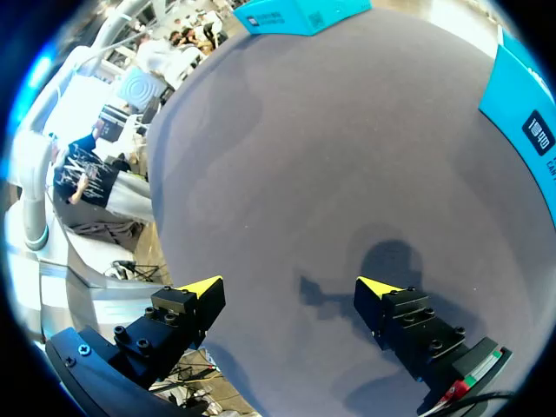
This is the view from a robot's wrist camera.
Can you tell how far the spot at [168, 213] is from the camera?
37.1 cm

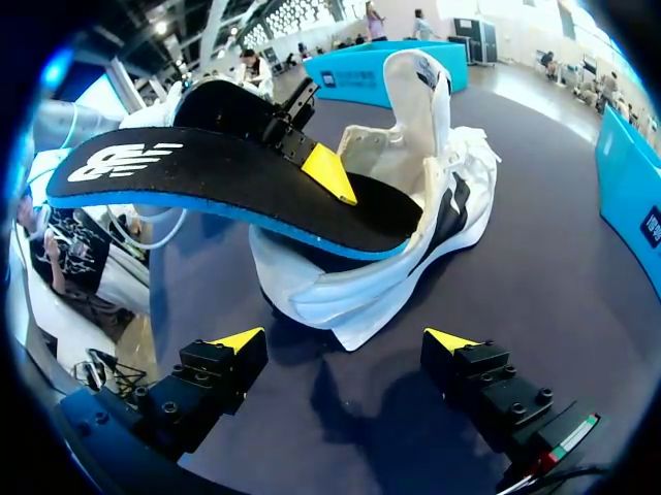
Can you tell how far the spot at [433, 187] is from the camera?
11.0 cm

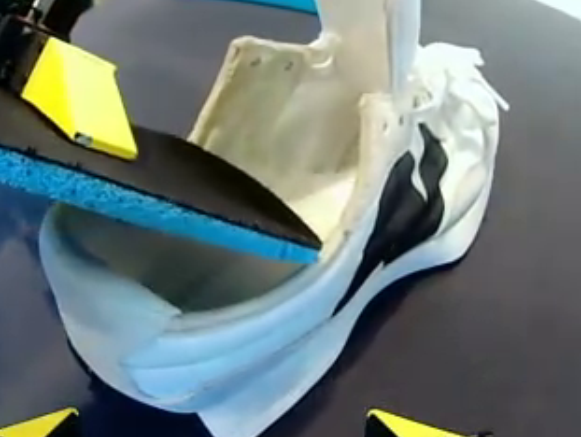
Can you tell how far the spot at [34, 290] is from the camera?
23.3 cm

